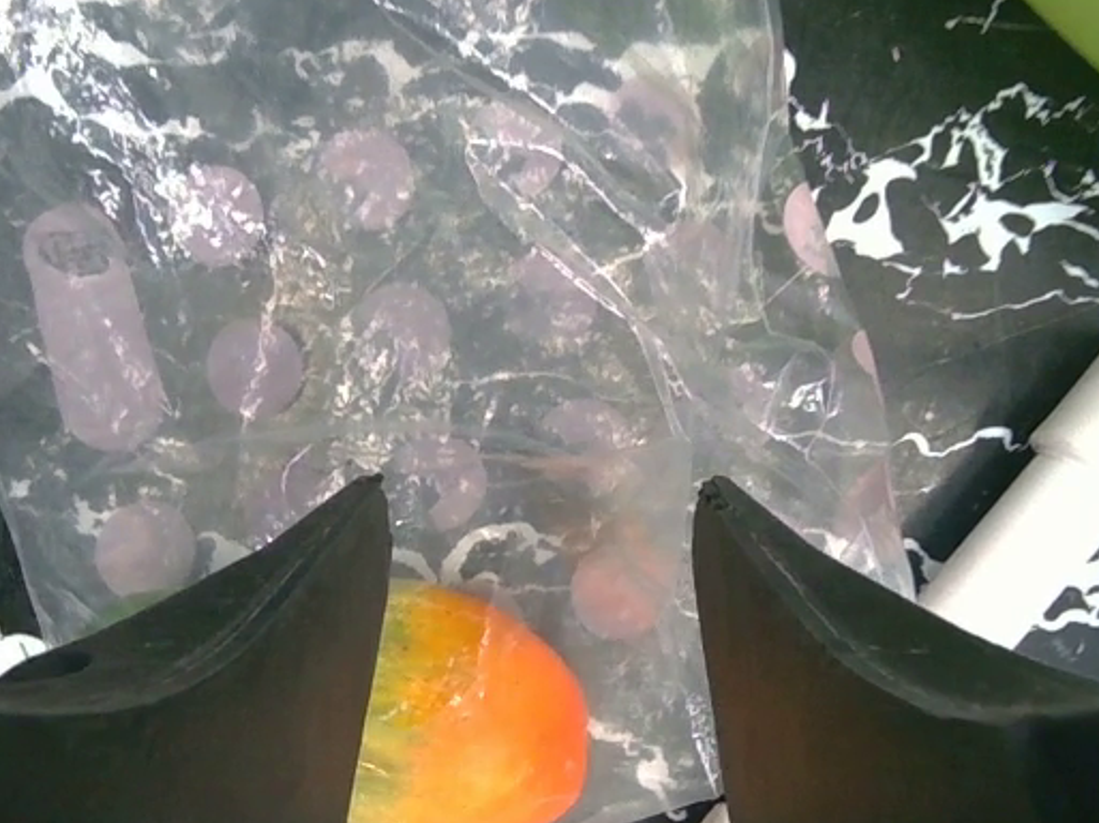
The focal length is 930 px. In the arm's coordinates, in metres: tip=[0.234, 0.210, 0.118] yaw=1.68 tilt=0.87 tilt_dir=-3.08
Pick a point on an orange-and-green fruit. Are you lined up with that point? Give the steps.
Orange-and-green fruit: at (470, 779)
Going straight down, the gripper lands at: (516, 446)
Gap right in the image ≈ -0.012 m
Gap up in the image ≈ -0.069 m
Image right, in the arm's axes = (cos(yaw), sin(yaw)) = (cos(1.68), sin(1.68)) = (-0.109, 0.994)
Image up, in the arm's axes = (-sin(yaw), cos(yaw)) = (-0.994, -0.109)
Move = gap right · image right + gap up · image up = -0.012 · (-0.109, 0.994) + (-0.069) · (-0.994, -0.109) = (0.070, -0.004) m
Goal = tip + move = (0.234, 0.210) + (0.070, -0.004) = (0.304, 0.206) m
Distance to move = √(0.070² + (-0.004)²) = 0.070 m
Lined up (within 0.02 m)? 0.070 ≥ 0.02, so no
